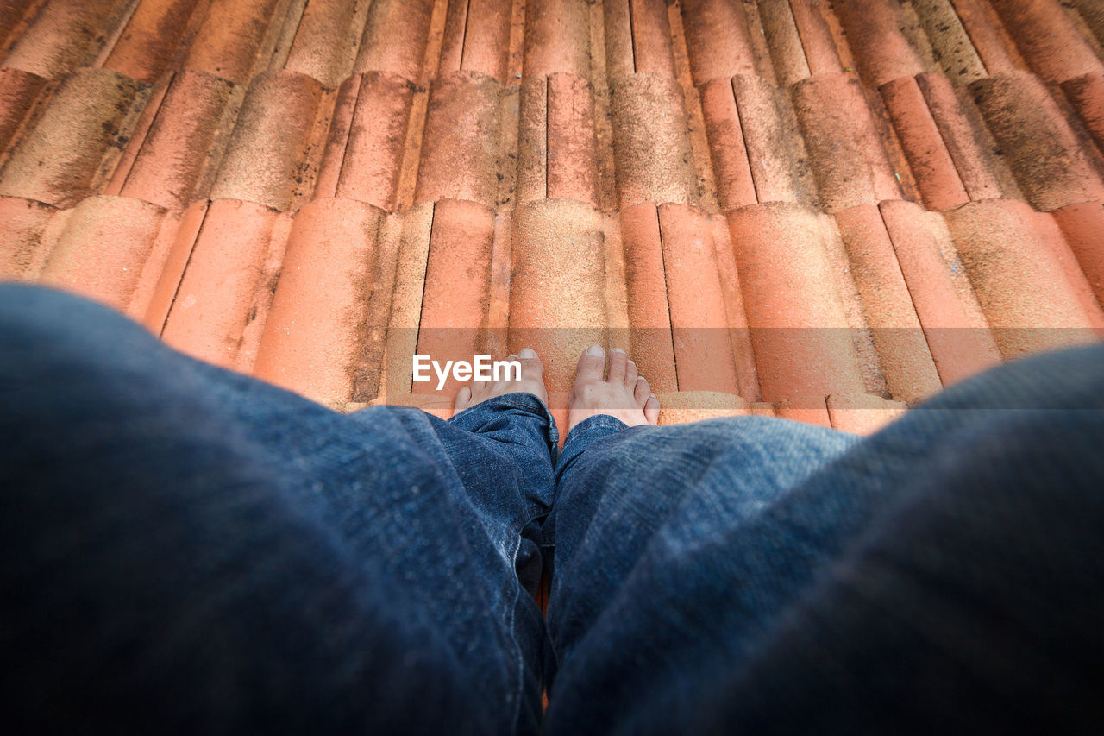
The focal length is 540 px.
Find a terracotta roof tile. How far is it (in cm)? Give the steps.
Position in the image: (323, 301)
Opposite edges: (300, 392), (345, 199)
Size in pixels = sqrt((345 - 300)^2 + (392 - 199)^2) = 198 px
True size: about 22.0 cm
Distance from the camera = focal length * true size / size in pixels = 540 * 22.0 / 198 = 60.0 cm
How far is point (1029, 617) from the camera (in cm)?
18.8
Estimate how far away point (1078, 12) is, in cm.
73.5
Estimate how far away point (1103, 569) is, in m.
0.185
